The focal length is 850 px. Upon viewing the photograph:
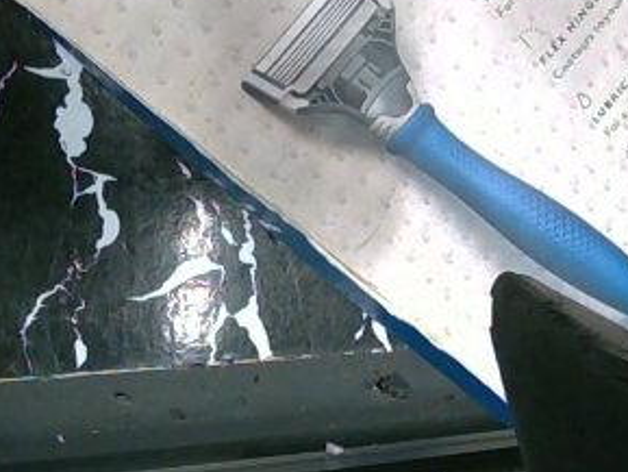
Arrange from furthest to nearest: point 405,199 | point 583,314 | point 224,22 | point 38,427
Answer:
point 38,427 > point 405,199 > point 224,22 > point 583,314

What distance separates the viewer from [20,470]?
0.23 meters

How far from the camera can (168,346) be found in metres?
0.21

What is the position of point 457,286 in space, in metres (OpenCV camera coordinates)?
(0.032, 0.011, 0.194)

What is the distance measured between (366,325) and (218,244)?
0.158ft

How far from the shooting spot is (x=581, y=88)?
0.607 feet

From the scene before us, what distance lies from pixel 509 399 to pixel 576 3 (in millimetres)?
85

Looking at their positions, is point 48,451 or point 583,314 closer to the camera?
point 583,314

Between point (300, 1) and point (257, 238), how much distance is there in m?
0.07

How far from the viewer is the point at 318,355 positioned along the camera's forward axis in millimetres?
229

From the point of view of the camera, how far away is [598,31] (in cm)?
18.2

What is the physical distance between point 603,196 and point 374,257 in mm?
55

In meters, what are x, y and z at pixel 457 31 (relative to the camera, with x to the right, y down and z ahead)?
(0.029, -0.041, 0.171)

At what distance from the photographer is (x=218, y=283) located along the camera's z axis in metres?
0.21

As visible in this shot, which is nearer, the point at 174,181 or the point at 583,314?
the point at 583,314

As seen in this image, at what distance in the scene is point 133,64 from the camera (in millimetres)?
154

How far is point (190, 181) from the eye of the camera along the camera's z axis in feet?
0.66

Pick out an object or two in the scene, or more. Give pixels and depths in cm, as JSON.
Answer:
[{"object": "flat box", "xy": [453, 88], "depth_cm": 17.5}]
